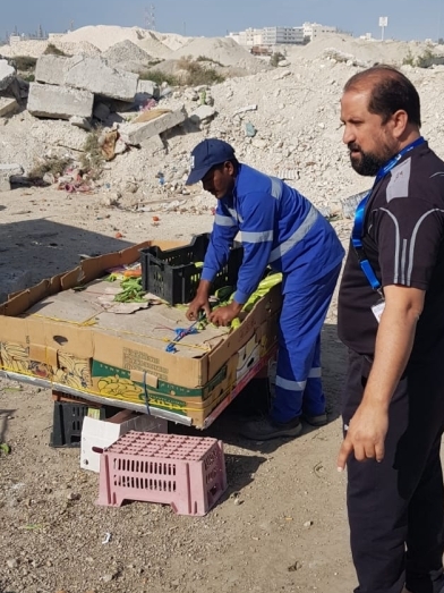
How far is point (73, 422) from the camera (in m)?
4.336
